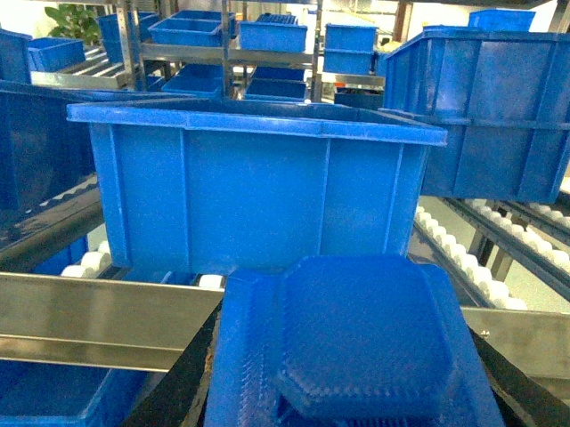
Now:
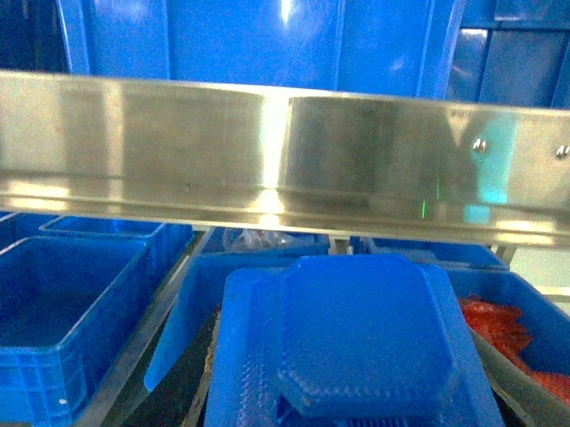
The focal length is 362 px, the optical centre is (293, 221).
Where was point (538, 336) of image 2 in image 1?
hidden
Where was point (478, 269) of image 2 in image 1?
hidden
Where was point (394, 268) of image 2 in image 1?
on the gripper
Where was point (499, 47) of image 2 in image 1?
[472, 138]
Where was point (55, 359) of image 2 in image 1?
[81, 426]
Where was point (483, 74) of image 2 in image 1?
[459, 161]
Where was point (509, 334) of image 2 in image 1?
hidden
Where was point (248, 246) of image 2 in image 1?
hidden
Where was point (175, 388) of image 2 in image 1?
on the gripper
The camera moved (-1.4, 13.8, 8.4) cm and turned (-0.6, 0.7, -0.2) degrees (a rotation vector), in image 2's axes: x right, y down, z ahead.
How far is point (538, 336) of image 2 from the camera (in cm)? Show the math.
In image 1: hidden, so can't triangulate
Depth ≈ 77.6 cm
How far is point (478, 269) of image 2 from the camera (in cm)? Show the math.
In image 1: hidden, so can't triangulate
Depth ≈ 89.7 cm
